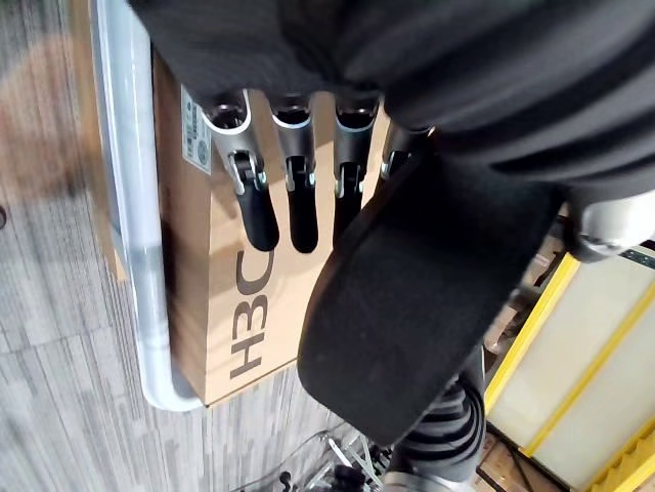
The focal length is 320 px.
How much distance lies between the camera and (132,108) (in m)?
0.209

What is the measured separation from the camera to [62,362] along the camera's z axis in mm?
728

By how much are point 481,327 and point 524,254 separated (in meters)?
0.024

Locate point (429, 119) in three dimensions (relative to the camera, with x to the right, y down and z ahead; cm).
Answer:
(2.0, -2.9, 6.6)

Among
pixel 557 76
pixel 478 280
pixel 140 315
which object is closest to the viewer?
pixel 557 76

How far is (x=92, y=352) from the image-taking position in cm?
76.4

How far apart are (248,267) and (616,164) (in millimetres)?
258

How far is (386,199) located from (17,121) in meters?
0.693

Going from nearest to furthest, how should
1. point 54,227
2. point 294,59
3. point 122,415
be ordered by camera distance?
point 294,59 → point 54,227 → point 122,415

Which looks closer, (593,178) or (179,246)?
(593,178)

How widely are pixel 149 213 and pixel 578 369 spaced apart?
2602 mm

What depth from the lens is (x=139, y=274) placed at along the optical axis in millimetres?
271

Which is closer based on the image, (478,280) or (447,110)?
(447,110)

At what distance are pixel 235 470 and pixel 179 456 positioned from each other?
395mm

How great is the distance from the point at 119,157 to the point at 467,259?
0.238 m

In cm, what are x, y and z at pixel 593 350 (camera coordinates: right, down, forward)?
(160.1, 53.9, 196.1)

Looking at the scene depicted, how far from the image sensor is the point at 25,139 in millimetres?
523

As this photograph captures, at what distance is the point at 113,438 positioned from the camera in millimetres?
912

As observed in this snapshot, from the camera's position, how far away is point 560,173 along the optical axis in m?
0.069

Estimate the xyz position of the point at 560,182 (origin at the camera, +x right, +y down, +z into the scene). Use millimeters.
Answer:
(59, -21, 83)

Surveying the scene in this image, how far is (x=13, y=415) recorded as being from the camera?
27.64 inches

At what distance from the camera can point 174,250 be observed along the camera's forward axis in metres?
0.305

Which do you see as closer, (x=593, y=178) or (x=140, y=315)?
(x=593, y=178)
